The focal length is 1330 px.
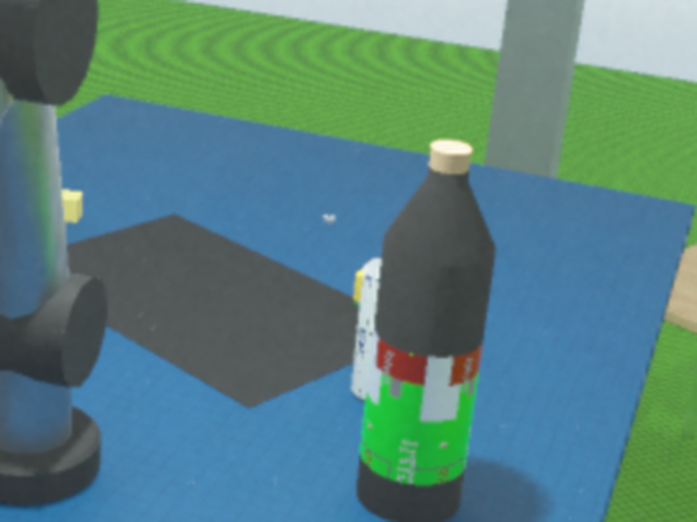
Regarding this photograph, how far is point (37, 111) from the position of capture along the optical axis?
92.5 cm

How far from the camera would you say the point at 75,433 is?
1.102 metres

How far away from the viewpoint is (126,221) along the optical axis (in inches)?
63.91

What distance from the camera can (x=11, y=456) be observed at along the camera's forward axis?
41.76 inches

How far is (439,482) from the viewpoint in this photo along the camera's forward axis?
107.8 centimetres

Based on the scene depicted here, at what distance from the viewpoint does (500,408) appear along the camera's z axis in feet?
4.212

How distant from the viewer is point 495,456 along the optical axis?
1.202 meters

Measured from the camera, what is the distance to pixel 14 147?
0.927 metres

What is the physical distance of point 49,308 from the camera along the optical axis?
101.0cm
